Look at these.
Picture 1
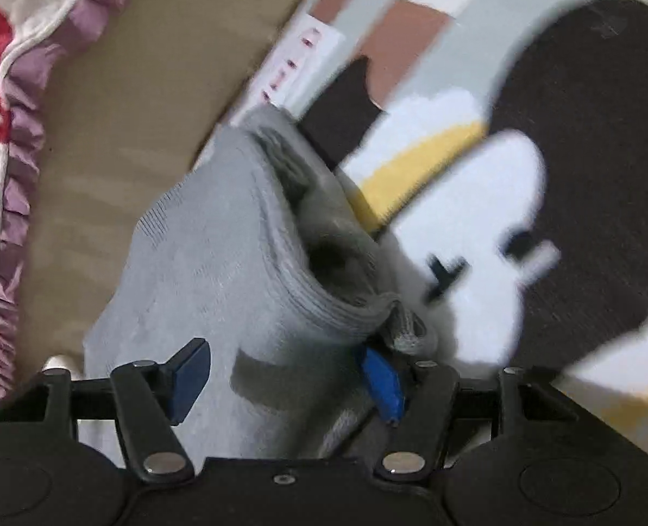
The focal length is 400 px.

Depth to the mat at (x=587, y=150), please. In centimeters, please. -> Close to 10.5 centimetres.
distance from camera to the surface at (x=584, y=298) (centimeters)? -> Approximately 9.7 centimetres.
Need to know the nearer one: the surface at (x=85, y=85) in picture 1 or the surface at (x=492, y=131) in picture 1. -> The surface at (x=492, y=131) in picture 1.
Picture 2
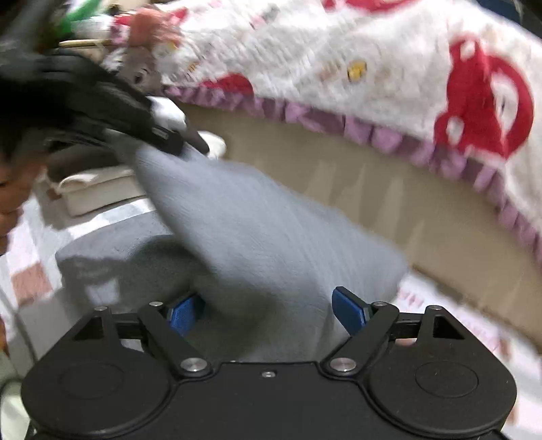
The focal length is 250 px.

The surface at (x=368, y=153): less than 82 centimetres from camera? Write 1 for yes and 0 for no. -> 1
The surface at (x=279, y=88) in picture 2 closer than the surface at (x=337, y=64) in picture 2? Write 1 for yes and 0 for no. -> 0
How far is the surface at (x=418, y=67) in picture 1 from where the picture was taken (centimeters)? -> I'd say 18.0 centimetres.
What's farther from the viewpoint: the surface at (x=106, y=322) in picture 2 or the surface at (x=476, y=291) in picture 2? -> The surface at (x=476, y=291) in picture 2 is more distant.
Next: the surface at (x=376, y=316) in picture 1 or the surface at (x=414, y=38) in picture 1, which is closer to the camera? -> The surface at (x=376, y=316) in picture 1 sits closer.
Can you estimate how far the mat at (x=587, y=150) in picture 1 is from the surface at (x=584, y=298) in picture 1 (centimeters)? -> approx 4.7 centimetres
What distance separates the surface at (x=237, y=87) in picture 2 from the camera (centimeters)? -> That's 50.5 centimetres.
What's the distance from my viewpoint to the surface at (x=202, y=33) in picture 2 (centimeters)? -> Depth: 51.4 centimetres.
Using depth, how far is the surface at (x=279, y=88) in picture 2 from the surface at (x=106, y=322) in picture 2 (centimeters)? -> Best guess: 50.5 centimetres.
